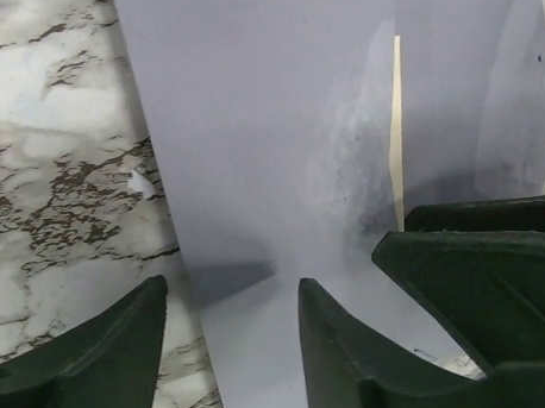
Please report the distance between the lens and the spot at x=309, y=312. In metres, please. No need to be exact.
About 0.12 metres.

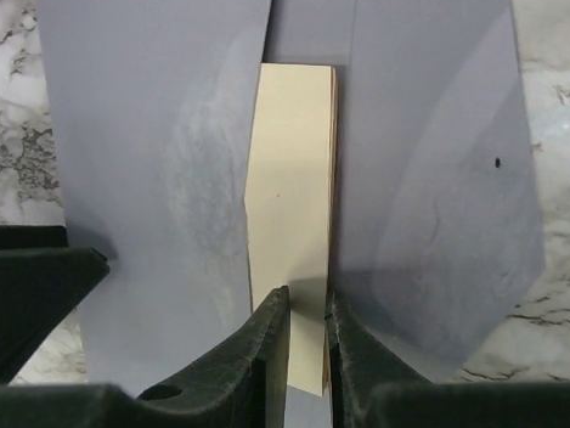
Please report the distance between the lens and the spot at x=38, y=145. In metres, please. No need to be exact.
About 0.20 metres.

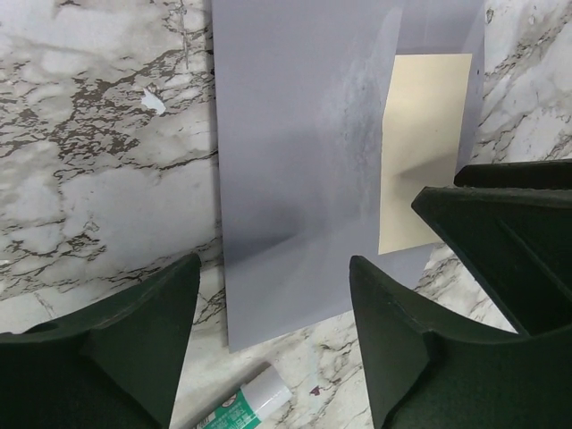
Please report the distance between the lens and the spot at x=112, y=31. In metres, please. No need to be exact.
About 0.11 metres.

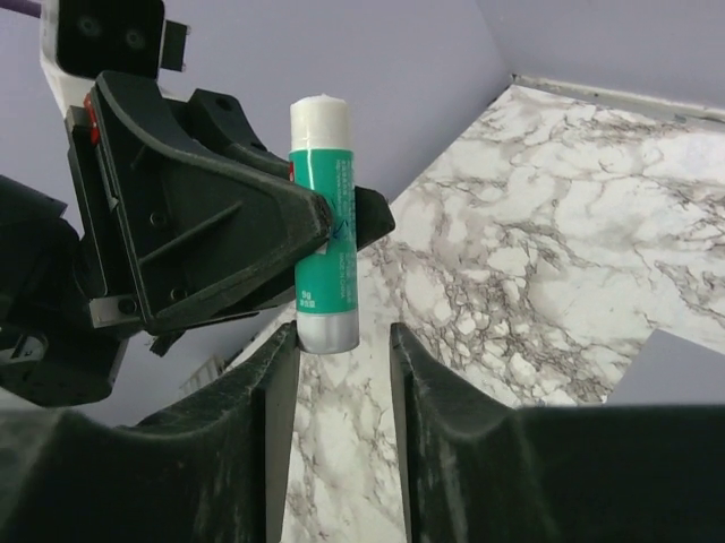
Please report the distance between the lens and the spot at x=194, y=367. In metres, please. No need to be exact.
About 0.83 metres.

